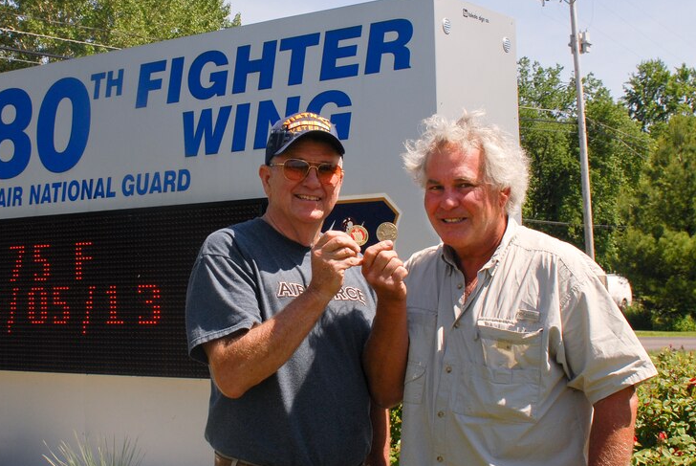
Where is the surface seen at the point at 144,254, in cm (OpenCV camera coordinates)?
(-144, 15, 630)

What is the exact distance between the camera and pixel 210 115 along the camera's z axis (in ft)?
21.3

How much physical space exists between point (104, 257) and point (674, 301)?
98.7ft

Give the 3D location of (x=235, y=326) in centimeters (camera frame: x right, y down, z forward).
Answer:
(-32, 27, 257)

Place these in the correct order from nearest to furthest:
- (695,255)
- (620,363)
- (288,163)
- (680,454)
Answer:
(620,363), (288,163), (680,454), (695,255)

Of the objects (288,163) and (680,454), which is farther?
(680,454)

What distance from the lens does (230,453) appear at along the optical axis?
278 centimetres

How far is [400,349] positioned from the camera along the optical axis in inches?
108

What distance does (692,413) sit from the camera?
13.9ft

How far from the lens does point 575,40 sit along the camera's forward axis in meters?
33.6

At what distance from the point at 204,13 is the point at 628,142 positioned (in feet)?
91.8

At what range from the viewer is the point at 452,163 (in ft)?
8.64

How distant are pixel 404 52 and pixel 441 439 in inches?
137

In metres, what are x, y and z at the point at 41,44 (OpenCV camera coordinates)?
(-10.60, -6.51, 30.39)

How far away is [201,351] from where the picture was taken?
106 inches

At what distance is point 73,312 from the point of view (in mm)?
6635

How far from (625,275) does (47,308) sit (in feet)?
99.6

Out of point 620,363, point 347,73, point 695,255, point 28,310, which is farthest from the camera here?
point 695,255

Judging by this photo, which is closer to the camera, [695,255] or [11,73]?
[11,73]

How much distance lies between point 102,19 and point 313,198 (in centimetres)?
2964

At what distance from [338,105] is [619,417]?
377 cm

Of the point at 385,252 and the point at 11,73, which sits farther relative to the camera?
the point at 11,73

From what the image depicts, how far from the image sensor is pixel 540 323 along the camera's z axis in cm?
251
